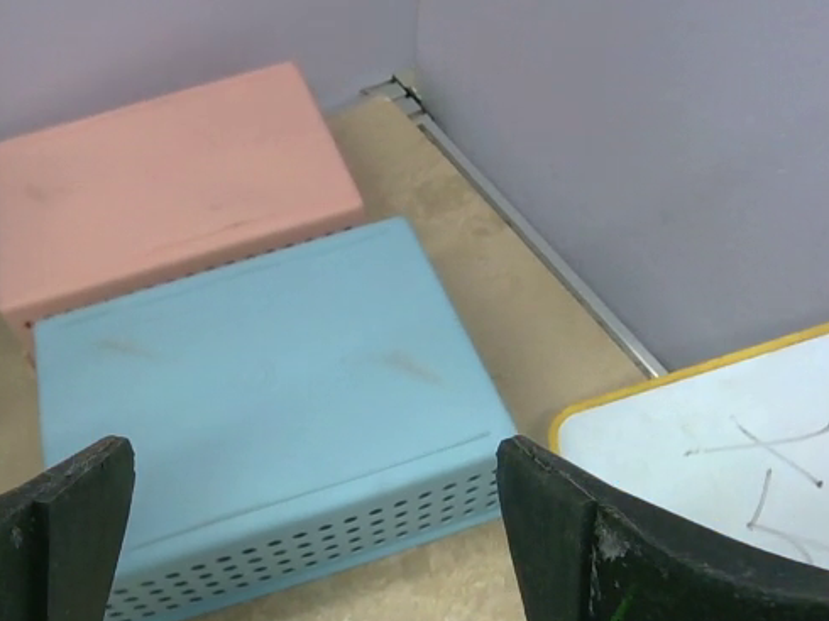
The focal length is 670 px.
Q1. Left or right: which way must the jaws travel to line up with the whiteboard at (735,440)?
A1. right

Q2. Are my finger tips less than 10 centimeters off from the blue basket at (301,396)? Answer yes or no.
A2. no

Q3. Question for the scene: gripper goes 6 centimeters ahead in its facing direction — is the whiteboard at (735,440) still beyond it? Answer yes or no.
A3. yes

